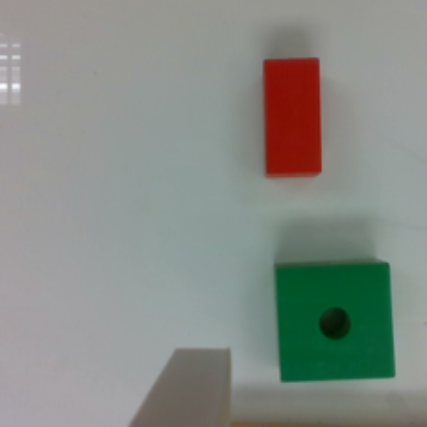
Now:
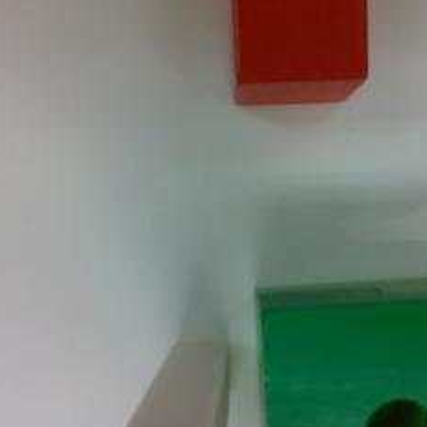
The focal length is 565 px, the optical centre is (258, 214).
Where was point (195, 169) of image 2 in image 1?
[246, 207]
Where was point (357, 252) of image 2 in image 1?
[322, 246]
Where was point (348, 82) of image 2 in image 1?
[313, 172]
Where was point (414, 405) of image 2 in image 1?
[342, 311]
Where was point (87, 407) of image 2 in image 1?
[195, 318]
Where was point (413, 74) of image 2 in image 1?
[348, 163]
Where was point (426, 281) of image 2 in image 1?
[353, 260]
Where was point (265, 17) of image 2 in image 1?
[278, 147]
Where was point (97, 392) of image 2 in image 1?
[200, 311]
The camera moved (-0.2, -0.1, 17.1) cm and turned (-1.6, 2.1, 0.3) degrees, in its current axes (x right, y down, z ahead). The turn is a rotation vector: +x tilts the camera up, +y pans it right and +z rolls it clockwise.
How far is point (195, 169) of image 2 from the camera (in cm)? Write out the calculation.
In image 1: (246, 207)
Lens distortion: small
Without the rotation = (246, 207) rotated by (1.6, -2.1, -0.3) degrees = (225, 191)
Shift in x = 225 - 195 = 30 px
Pixels from centre = 225 - 258 = -33 px
Depth = (focal length × move right - pixels from centre × move ahead) / shift = (565 × (-0.2) - (-33) × 17.1) / 30 = (-113 - (-564.3)) / 30 = 451.3 / 30 = 15.0 cm
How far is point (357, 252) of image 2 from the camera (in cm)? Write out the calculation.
In image 1: (322, 246)
Lens distortion: small
Without the rotation = (322, 246) rotated by (1.6, -2.1, -0.3) degrees = (301, 230)
Shift in x = 301 - 357 = -56 px
Pixels from centre = 301 - 258 = 43 px
Depth = (focal length × move right - pixels from centre × move ahead) / shift = (565 × (-0.2) - 43 × 17.1) / (-56) = (-113 - 735.3) / (-56) = -848.3 / (-56) = 15.1 cm
